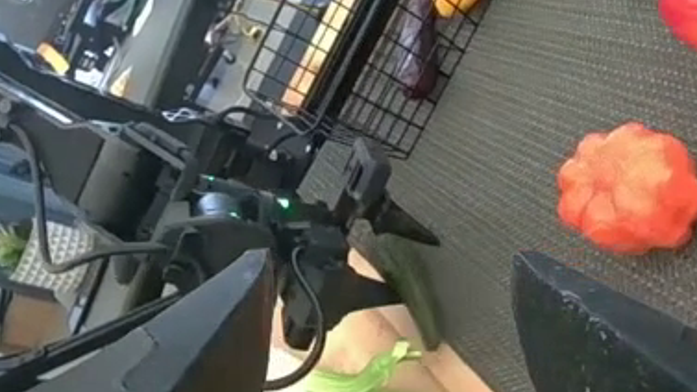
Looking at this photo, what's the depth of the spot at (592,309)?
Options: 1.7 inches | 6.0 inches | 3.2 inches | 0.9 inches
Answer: 3.2 inches
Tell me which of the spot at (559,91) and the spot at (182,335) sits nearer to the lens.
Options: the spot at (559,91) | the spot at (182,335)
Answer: the spot at (182,335)
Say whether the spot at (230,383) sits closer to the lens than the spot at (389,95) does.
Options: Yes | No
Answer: Yes
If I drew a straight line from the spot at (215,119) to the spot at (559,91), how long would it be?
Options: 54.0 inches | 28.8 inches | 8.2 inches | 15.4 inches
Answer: 15.4 inches
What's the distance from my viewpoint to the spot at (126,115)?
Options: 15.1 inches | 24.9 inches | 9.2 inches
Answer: 24.9 inches
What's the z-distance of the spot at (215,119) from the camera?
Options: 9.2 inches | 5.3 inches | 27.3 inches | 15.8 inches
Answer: 27.3 inches
